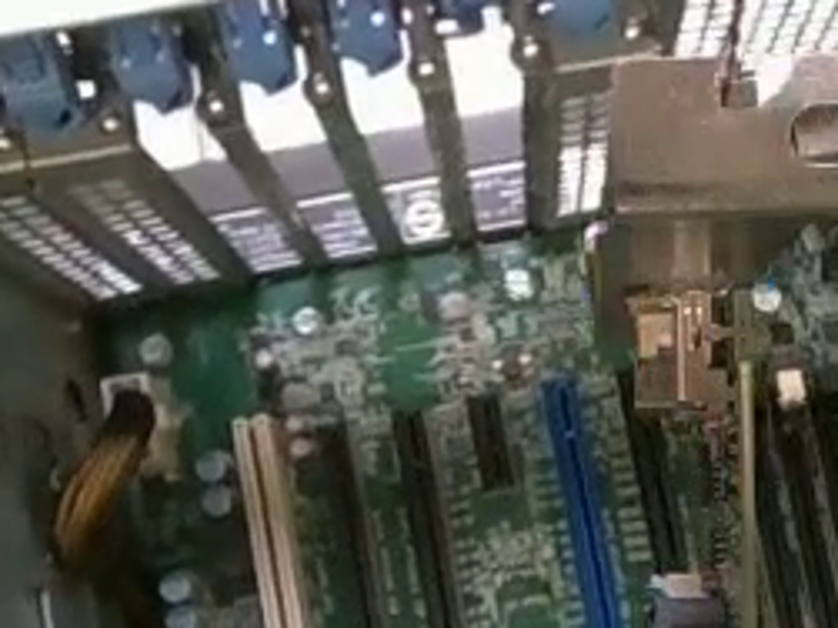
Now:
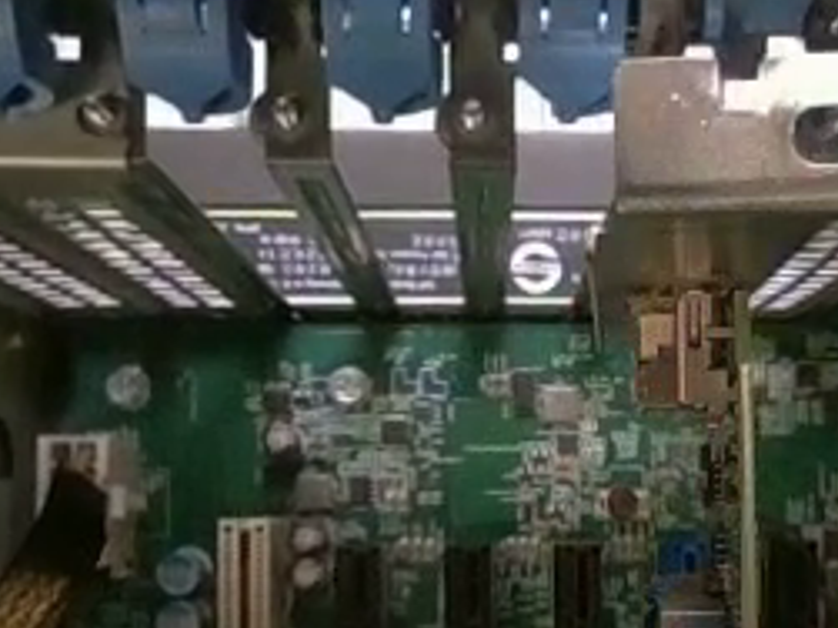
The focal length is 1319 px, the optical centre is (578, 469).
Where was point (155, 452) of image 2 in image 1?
[181, 391]
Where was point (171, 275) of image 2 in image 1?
[172, 248]
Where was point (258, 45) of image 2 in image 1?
[193, 66]
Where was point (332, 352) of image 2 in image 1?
[292, 300]
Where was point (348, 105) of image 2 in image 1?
[250, 89]
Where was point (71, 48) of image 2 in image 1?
[88, 89]
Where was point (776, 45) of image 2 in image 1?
[487, 12]
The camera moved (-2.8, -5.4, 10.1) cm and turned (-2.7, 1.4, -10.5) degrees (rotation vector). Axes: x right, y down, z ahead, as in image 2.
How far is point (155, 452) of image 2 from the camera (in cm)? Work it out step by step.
In image 1: (181, 391)
Lens distortion: small
With the camera's turn undone = (181, 391) rotated by (2.7, -1.4, 10.5) degrees = (171, 253)
Shift in y = 253 - 452 = -199 px
Pixels from centre = 253 - 469 = -216 px
Depth = (focal length * move down - pixels from centre * move ahead) / shift = (1319 * (-5.4) - (-216) * 10.1) / (-199) = (-7122.6 - (-2181.6)) / (-199) = -4941 / (-199) = 24.8 cm
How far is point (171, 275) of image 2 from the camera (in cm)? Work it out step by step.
In image 1: (172, 248)
Lens distortion: small
With the camera's turn undone = (172, 248) rotated by (2.7, -1.4, 10.5) degrees = (186, 107)
Shift in y = 107 - 275 = -168 px
Pixels from centre = 107 - 469 = -362 px
Depth = (focal length * move down - pixels from centre * move ahead) / shift = (1319 * (-5.4) - (-362) * 10.1) / (-168) = (-7122.6 - (-3656.2)) / (-168) = -3466.4 / (-168) = 20.6 cm
